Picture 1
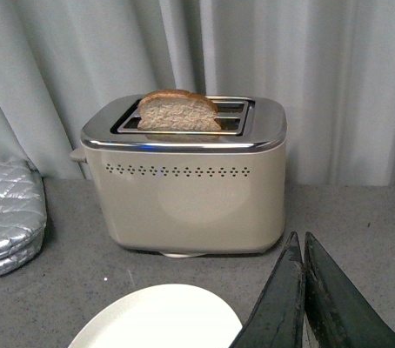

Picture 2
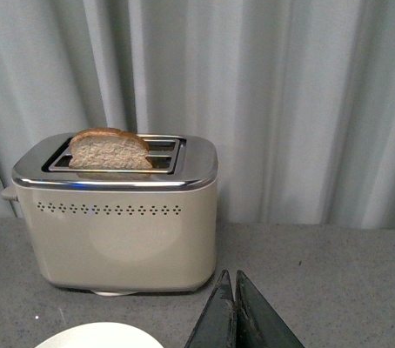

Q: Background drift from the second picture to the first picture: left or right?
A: Right
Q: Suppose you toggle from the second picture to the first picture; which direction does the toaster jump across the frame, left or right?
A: Right
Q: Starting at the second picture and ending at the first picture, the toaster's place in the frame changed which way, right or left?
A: Right
